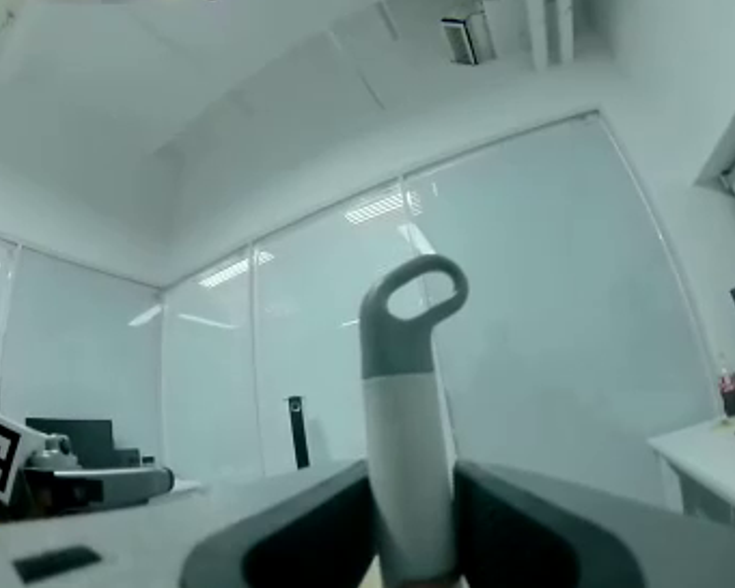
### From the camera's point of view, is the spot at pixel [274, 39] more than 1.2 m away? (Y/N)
Y.

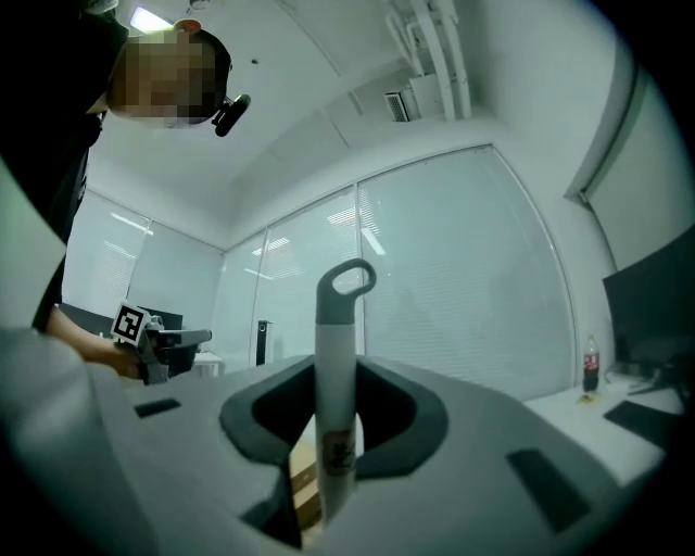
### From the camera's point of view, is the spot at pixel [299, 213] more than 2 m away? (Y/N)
N.

